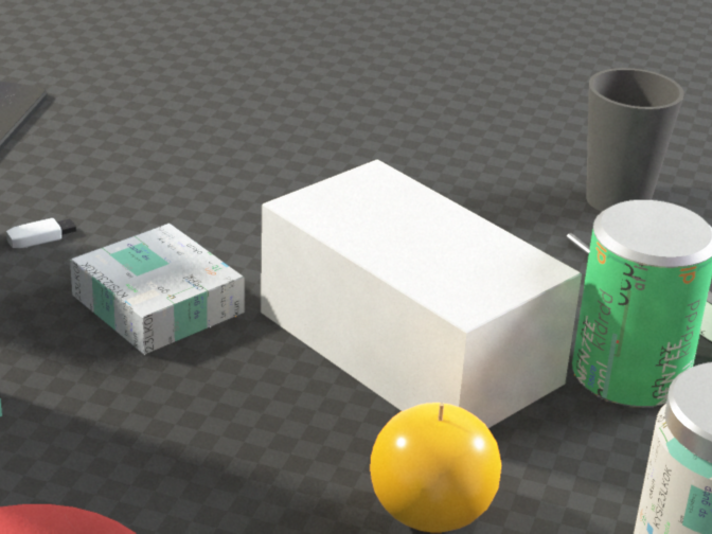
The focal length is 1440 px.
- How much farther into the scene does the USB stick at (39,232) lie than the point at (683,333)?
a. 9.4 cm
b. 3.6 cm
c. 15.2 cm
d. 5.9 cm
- c
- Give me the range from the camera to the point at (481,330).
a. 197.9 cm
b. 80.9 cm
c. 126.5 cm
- b
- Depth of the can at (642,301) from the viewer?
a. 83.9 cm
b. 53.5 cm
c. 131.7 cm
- a
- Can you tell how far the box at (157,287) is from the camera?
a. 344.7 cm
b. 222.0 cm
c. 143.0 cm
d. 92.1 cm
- d
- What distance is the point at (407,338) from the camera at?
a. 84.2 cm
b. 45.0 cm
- a
